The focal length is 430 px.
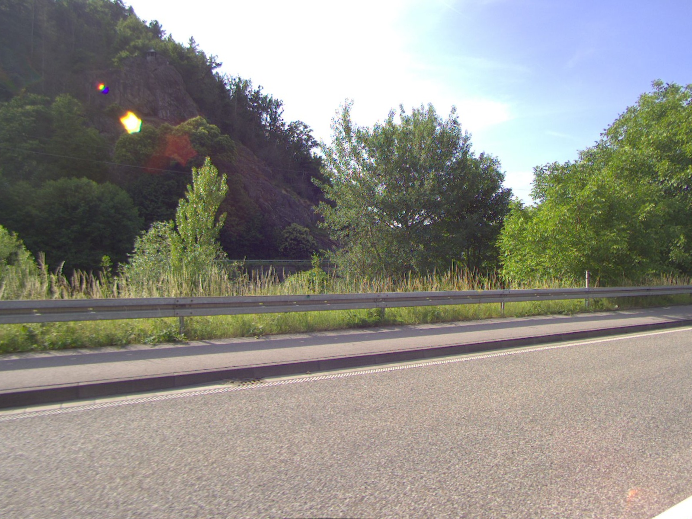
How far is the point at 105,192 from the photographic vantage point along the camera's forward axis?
2340 inches

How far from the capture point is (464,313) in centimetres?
991

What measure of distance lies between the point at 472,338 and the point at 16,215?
64.0 m

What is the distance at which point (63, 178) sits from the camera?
56420 millimetres

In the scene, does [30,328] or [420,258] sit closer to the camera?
[30,328]

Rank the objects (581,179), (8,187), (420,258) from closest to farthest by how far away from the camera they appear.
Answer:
(581,179), (420,258), (8,187)

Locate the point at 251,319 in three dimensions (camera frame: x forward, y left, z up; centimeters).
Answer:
(746, 168, -102)

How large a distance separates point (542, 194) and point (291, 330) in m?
11.5

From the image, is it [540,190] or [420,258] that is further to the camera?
[420,258]

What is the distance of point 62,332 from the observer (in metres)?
5.83

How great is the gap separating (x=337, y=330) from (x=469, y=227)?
2727 cm

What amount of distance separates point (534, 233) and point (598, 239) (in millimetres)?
2555

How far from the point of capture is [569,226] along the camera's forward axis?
15.1m

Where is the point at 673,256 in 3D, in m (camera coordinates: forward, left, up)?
(23.47, -17.49, 0.15)

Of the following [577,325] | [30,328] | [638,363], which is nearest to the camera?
[30,328]

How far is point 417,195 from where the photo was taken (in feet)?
90.2

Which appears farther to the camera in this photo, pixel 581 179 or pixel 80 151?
pixel 80 151

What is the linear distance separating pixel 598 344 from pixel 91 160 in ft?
272

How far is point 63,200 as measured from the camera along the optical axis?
5632cm

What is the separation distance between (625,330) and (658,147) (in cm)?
1683

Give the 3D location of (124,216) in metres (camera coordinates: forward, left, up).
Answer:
(59.16, 31.33, 5.83)

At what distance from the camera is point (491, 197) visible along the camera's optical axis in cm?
3362

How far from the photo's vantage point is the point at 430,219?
27637 mm
